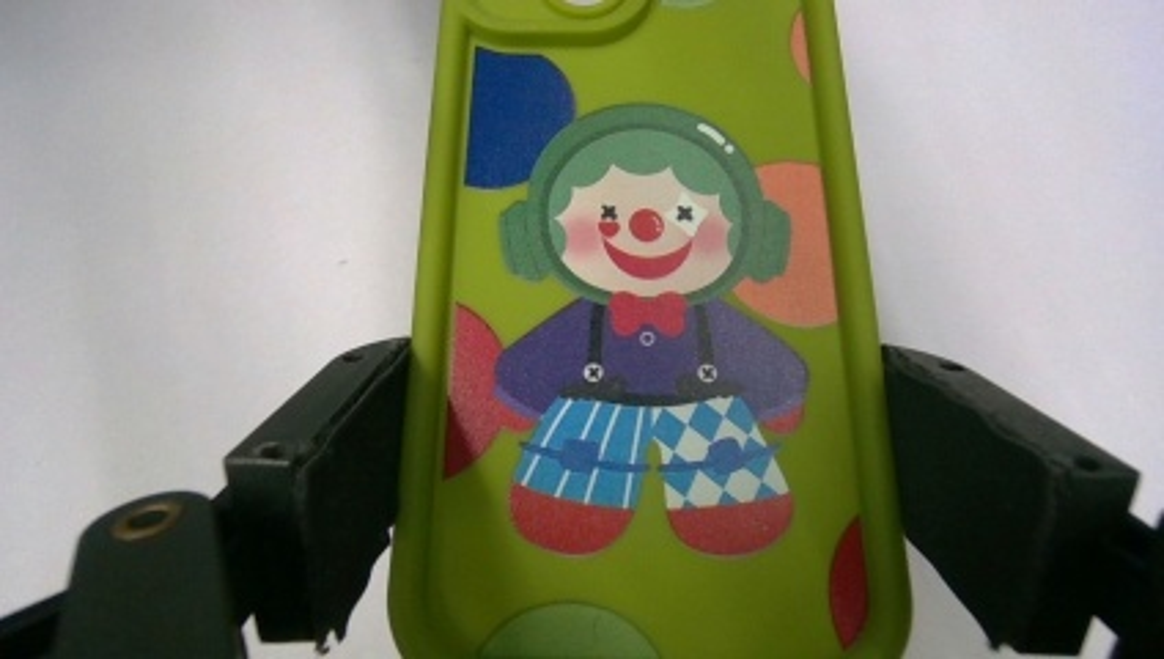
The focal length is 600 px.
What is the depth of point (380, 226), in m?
0.172
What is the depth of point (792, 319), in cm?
8.5
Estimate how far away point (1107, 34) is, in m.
0.203
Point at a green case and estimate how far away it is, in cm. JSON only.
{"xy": [649, 514], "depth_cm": 7.7}
